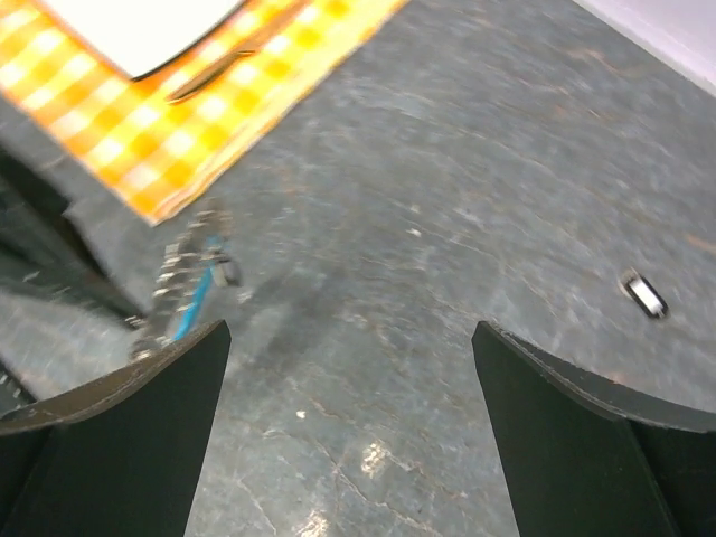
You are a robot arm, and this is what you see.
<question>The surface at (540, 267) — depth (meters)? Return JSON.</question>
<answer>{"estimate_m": 0.429}</answer>
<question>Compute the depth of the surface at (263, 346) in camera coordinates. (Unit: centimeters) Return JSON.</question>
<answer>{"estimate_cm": 40.5}</answer>
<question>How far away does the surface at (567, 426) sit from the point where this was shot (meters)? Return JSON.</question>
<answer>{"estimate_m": 0.086}</answer>
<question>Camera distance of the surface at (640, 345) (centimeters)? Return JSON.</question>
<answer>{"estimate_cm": 41.2}</answer>
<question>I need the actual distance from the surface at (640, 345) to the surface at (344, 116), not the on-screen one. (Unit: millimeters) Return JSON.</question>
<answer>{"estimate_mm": 372}</answer>
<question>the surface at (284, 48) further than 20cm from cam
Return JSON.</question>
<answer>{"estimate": true}</answer>
